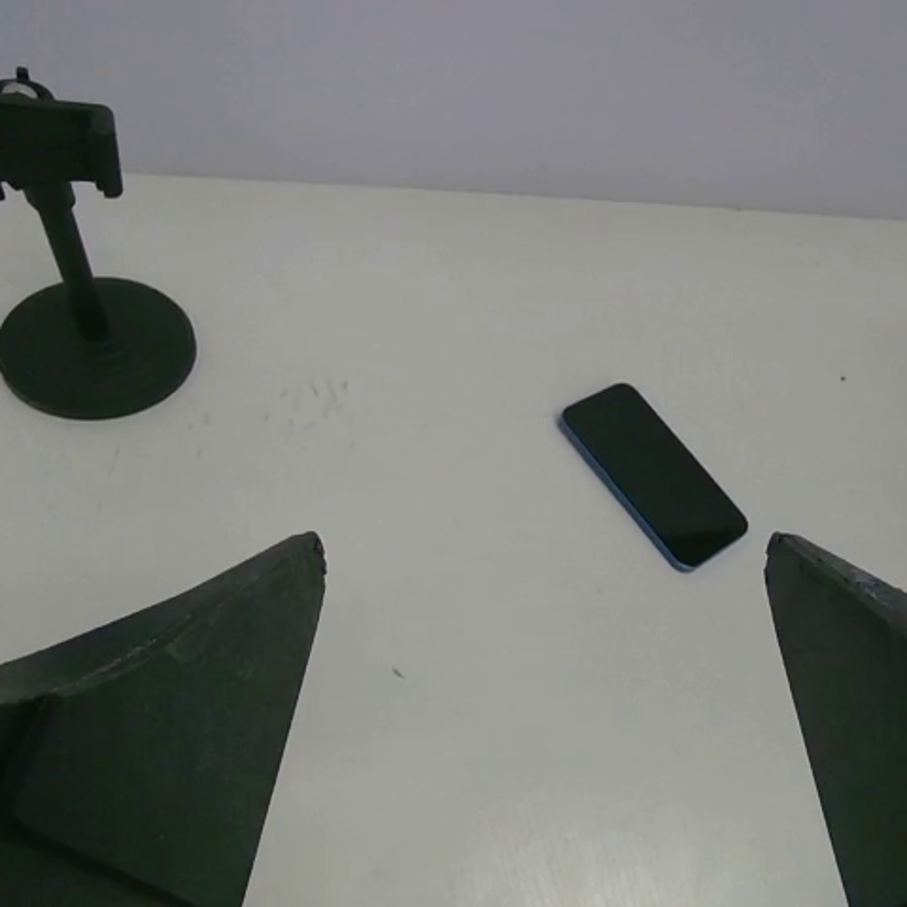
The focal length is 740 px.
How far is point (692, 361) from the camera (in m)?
0.607
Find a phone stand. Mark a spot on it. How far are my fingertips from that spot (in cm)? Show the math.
Where the fingertips would meet: pixel (544, 551), depth ≈ 14.9 cm
Phone stand: pixel (97, 348), depth ≈ 45.8 cm
Forward = object depth - fingertip depth = 45.8 - 14.9 = 30.9 cm
Right of the fingertips ≈ -28.2 cm
Down from the fingertips ≈ -9.0 cm
Distance = √(forward² + right² + down²) = √(30.9² + (-28.2)² + (-9.0)²) = 42.8 cm
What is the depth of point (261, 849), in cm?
34.4
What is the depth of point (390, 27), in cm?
53.3
